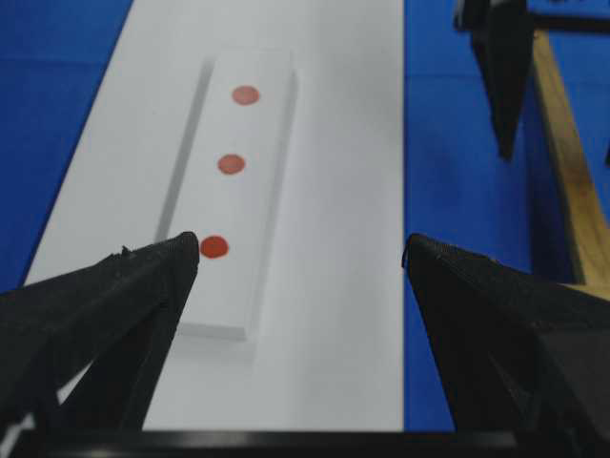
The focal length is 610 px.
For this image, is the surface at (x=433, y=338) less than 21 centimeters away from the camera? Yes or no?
yes
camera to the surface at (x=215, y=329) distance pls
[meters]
0.332 meters
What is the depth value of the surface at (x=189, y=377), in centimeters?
33.3 centimeters
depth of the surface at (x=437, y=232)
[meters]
0.385 meters
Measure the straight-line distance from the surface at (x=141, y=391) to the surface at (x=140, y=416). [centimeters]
0.5 centimeters
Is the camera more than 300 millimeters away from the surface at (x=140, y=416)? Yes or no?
no
